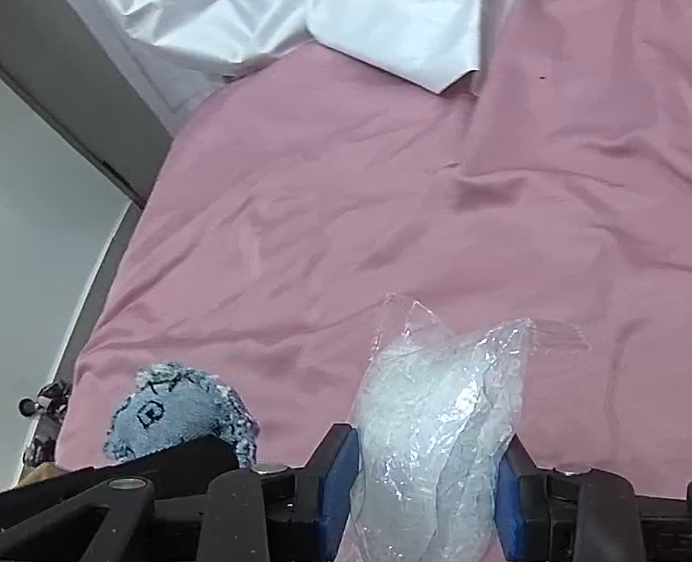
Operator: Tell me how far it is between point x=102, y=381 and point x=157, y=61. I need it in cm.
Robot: about 50.6 cm
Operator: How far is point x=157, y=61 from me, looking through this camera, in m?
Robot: about 0.839 m
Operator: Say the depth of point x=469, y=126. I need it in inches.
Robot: about 15.8 in
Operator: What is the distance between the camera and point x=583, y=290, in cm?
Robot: about 28.6 cm
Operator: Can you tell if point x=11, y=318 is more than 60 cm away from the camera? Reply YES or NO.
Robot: YES
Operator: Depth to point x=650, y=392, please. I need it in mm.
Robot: about 235 mm
